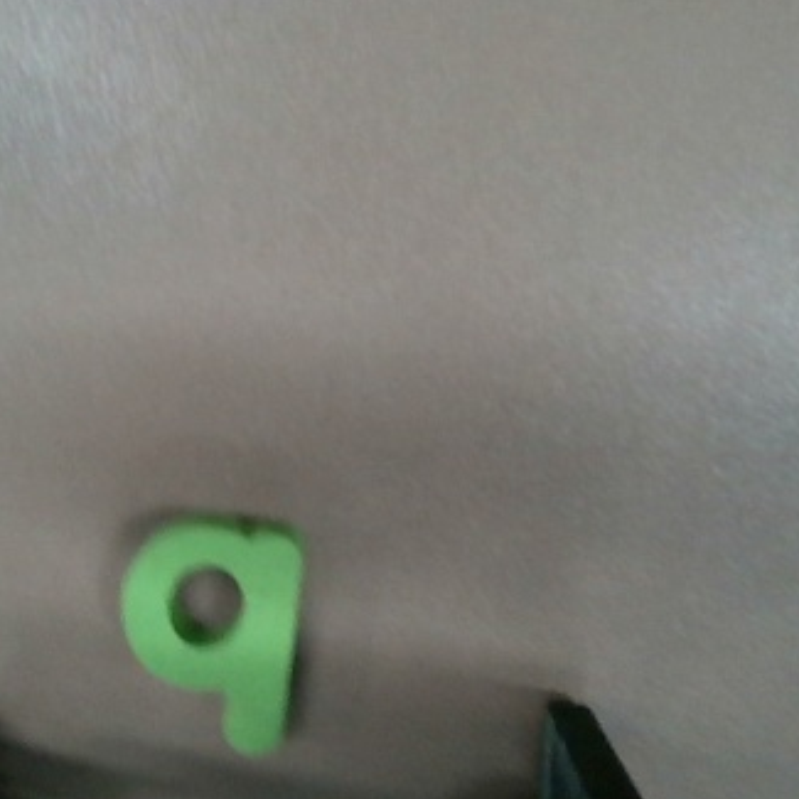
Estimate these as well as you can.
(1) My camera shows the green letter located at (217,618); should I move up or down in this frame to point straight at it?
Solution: up
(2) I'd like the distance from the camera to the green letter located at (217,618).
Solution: 5.6 inches
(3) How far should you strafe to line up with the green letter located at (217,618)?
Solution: left 0.2 inches
